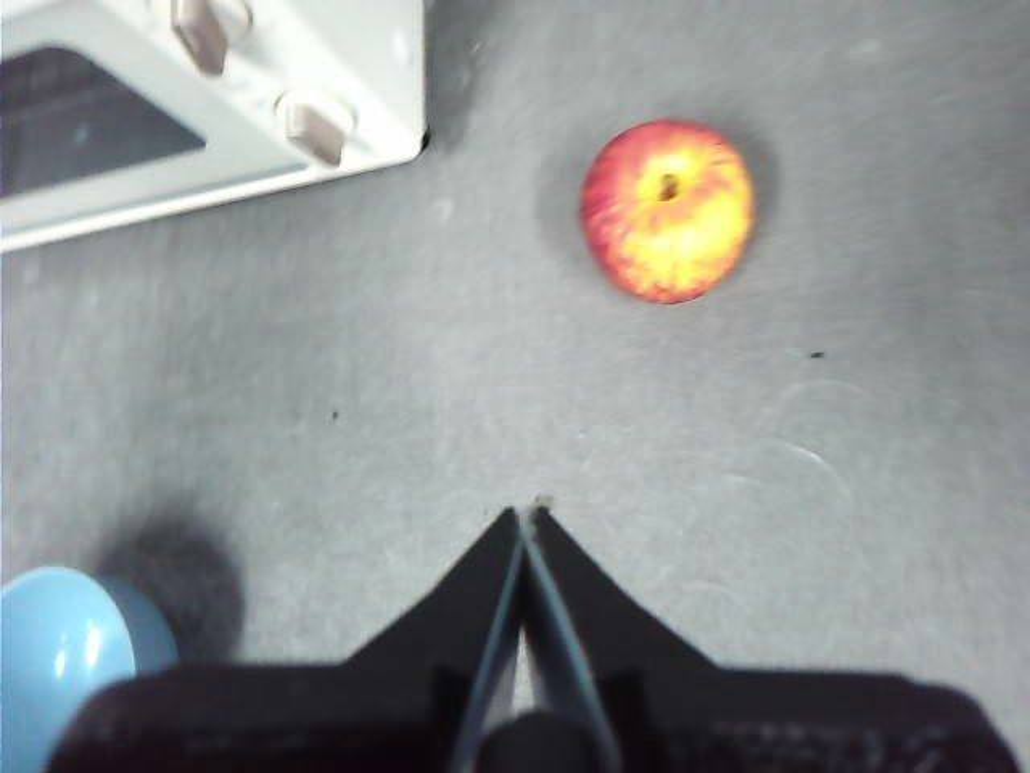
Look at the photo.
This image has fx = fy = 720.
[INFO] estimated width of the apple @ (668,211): 7.2 cm
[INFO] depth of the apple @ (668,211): 29.8 cm
